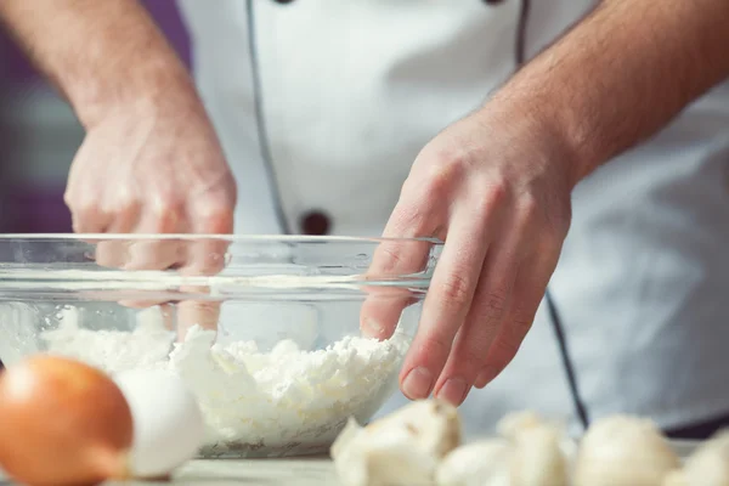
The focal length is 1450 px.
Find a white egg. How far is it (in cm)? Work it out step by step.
Pixel: (160, 420)
Endpoints: (151, 369), (170, 472)
Apparent size = √((170 − 151)² + (472 − 369)²) = 105 px
Physical size ≈ 4.7 cm
Depth = focal length × physical size / apparent size = 1450 × 4.7 / 105 = 64.9 cm
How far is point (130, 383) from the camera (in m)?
0.676
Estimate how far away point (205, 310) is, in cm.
76.7
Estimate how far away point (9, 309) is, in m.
0.794
